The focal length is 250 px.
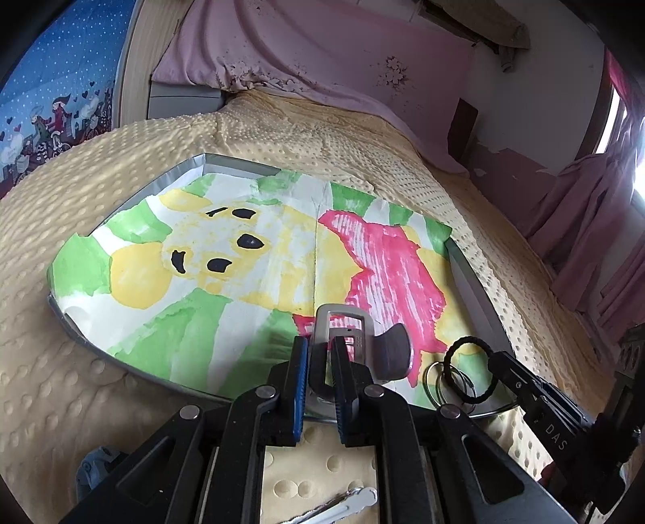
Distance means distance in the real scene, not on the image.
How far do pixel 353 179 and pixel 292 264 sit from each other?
29.0 centimetres

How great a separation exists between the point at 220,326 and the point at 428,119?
1.629 meters

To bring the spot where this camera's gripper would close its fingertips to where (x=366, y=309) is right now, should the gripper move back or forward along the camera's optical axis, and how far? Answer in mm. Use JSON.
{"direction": "forward", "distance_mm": 65}

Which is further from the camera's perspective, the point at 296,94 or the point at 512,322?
the point at 296,94

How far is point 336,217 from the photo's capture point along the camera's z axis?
278mm

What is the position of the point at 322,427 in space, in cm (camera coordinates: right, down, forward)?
(0.2, 7.9, 11.8)

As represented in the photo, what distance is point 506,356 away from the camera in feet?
0.473

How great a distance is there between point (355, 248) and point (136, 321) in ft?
0.693

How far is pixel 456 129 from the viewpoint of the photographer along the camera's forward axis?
1.217 meters

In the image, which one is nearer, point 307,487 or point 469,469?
point 469,469

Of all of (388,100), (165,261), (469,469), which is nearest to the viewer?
(469,469)

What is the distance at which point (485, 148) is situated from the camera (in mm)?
1148

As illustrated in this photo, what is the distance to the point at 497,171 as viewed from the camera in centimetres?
106.1

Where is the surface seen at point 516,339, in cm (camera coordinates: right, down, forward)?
(26.3, 7.7, 24.7)

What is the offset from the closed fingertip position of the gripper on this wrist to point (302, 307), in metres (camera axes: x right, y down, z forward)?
(-0.011, -0.016, 0.046)

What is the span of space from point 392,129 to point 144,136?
39.06 inches

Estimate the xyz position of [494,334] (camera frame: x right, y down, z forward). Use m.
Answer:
(0.179, 0.054, 0.203)

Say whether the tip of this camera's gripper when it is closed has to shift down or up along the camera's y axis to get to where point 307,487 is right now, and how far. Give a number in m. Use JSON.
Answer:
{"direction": "down", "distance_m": 0.067}

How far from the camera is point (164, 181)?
193mm

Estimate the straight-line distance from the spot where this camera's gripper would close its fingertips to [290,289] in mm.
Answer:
64

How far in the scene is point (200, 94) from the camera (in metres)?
0.819

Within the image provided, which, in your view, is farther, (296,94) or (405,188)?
(296,94)

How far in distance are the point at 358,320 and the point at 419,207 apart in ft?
1.185

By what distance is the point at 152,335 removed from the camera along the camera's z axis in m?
0.120

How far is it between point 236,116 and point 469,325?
738 mm

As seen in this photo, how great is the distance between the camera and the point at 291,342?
15.1cm

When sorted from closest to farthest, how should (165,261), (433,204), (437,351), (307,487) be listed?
(307,487) → (165,261) → (437,351) → (433,204)
